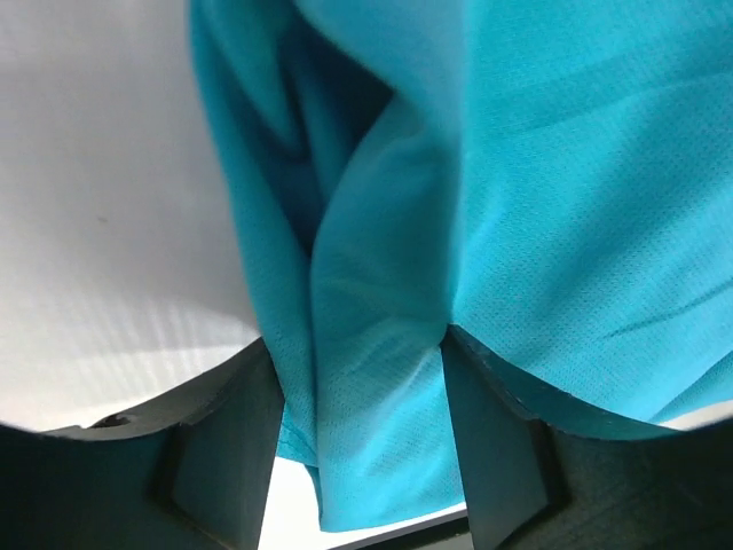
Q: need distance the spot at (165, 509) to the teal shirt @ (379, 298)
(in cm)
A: About 7.4 cm.
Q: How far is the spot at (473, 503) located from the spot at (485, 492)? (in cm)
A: Straight line: 1.2 cm.
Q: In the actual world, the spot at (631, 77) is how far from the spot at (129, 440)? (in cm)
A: Estimated: 12.9 cm.
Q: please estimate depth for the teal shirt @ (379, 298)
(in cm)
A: Its depth is about 12.4 cm.
